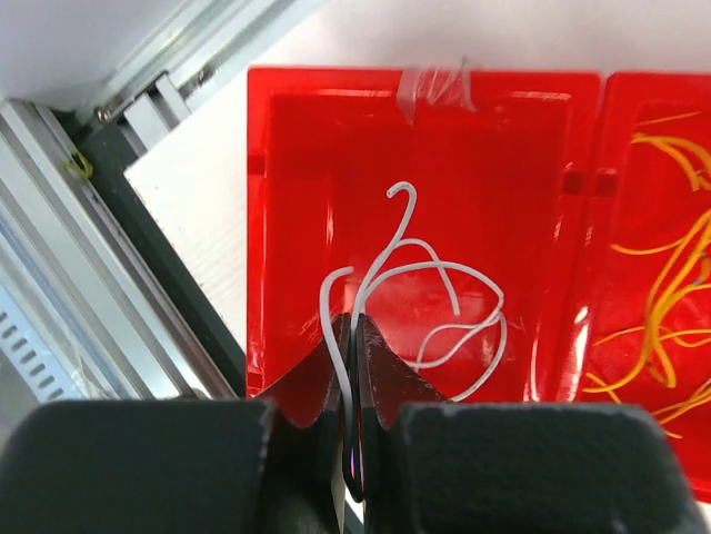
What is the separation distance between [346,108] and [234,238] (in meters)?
0.126

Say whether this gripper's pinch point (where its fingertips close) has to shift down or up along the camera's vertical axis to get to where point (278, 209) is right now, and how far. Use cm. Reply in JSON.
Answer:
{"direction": "up", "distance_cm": 4.2}

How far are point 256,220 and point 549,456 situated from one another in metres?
0.147

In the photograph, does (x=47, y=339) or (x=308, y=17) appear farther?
(x=47, y=339)

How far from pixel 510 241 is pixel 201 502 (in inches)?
8.04

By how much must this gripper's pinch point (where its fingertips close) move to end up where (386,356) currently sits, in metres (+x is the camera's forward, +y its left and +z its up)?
(-0.047, -0.008, -0.002)

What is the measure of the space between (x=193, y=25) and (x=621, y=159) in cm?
24.6

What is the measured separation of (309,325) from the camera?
223 millimetres

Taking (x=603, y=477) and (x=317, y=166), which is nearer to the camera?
(x=603, y=477)

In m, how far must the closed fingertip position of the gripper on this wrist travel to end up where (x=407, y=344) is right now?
0.098

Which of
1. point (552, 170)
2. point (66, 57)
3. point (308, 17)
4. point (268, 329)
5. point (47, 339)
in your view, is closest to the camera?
point (552, 170)

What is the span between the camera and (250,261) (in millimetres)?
169

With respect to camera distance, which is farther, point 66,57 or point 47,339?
point 47,339

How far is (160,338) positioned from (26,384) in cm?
12.9

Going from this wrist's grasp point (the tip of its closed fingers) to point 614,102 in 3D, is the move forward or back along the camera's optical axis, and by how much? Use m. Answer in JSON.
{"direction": "back", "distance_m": 0.019}

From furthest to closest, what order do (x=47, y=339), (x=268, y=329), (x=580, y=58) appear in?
(x=47, y=339) → (x=580, y=58) → (x=268, y=329)

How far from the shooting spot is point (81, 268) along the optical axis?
0.925 feet

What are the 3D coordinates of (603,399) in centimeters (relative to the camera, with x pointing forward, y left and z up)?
(22.2, -12.6, -6.5)

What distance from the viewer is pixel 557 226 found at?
143mm

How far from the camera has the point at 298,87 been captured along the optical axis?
150 millimetres

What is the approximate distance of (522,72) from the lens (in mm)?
134

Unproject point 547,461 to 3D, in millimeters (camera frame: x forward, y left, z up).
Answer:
(31, -13, -13)

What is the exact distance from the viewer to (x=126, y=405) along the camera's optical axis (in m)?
0.034

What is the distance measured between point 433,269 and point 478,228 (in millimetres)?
31

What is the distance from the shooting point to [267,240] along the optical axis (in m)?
0.166

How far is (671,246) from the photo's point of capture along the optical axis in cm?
20.1

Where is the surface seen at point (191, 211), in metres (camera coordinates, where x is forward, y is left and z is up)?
(0.257, 0.099, 0.037)
